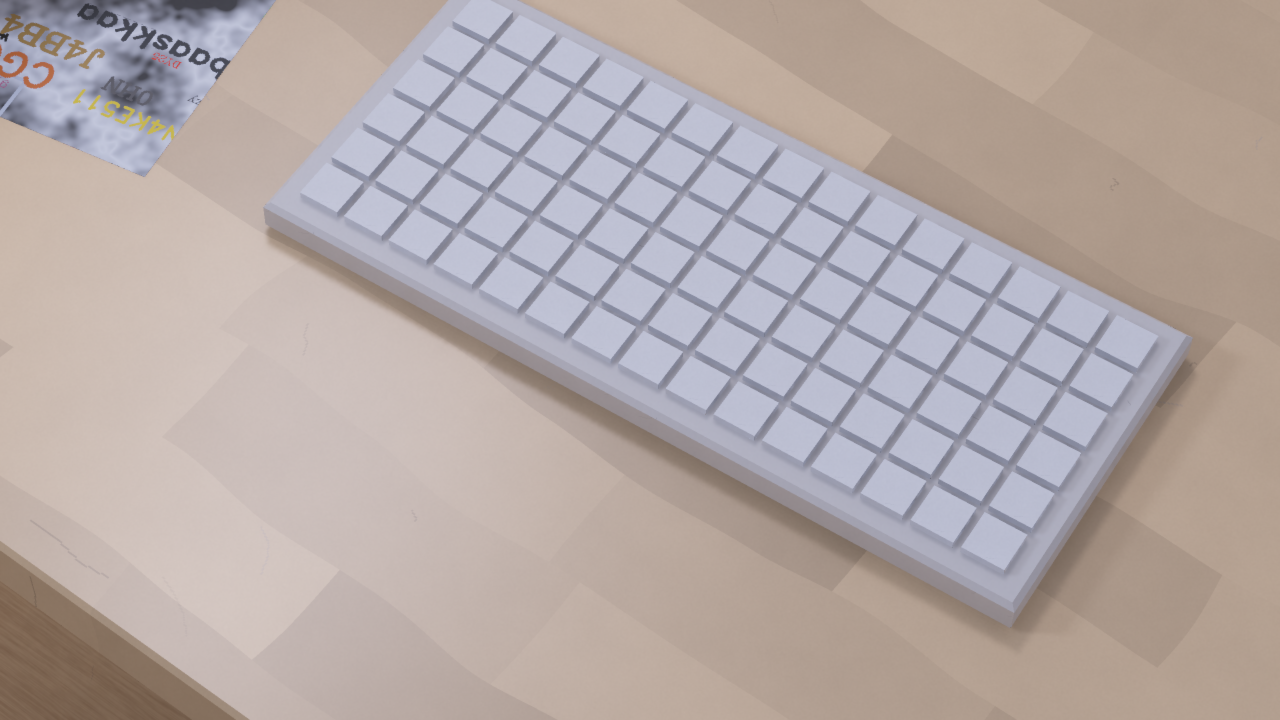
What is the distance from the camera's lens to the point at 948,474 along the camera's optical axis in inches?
39.63

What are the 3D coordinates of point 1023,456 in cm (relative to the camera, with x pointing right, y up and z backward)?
(12.8, -3.2, -101.1)

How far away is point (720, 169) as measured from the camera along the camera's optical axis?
107.7 centimetres

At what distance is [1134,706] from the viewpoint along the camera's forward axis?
0.978 metres

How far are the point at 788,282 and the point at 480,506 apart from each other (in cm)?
13.4

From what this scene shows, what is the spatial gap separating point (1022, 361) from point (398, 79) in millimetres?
250

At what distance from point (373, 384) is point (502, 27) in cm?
15.5

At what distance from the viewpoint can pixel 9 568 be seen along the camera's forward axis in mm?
1011

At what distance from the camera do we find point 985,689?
0.981 m

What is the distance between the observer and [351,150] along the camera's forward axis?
1.079 meters

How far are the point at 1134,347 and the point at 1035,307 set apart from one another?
3.7cm

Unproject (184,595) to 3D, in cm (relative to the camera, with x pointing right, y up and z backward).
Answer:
(-14.9, -7.7, -99.4)

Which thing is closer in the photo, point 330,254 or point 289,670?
point 289,670

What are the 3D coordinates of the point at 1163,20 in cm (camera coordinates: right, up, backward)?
(19.7, 12.8, -114.4)

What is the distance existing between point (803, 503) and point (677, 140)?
15.5 centimetres

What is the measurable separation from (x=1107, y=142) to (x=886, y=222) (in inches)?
3.95

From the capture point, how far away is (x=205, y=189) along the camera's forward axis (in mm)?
1089

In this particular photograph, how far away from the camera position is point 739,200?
42.26 inches

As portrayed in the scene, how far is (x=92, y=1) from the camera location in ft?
3.732
